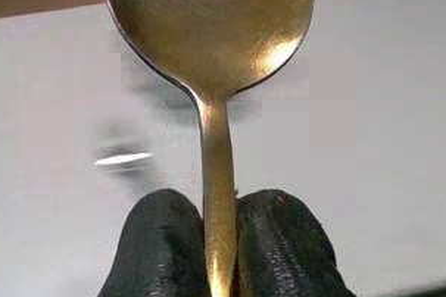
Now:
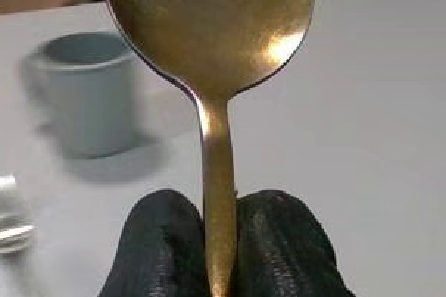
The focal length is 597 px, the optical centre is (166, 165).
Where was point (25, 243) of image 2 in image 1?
[146, 166]
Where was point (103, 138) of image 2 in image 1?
hidden
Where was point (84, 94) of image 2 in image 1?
hidden
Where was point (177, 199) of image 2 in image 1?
on the gripper
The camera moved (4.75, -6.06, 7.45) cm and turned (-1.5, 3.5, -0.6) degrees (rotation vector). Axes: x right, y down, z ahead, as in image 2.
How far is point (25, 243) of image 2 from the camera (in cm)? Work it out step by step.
Match in image 1: (146, 166)
Lens distortion: small
Corrected for the turn = (146, 166) rotated by (1.5, -3.5, 0.6) degrees = (109, 150)
Parallax in y = 150 - 243 = -93 px
Pixels from centre = 150 - 165 = -15 px
Depth = (focal length × move down - pixels from centre × move ahead) / parallax = (597 × (-6.06) - (-15) × 7.45) / (-93) = (-3617.82 - (-111.75)) / (-93) = -3506.07 / (-93) = 37.7 cm
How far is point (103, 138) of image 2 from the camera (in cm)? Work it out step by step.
Match in image 1: hidden, so can't triangulate
Depth by eye ≈ 45.5 cm
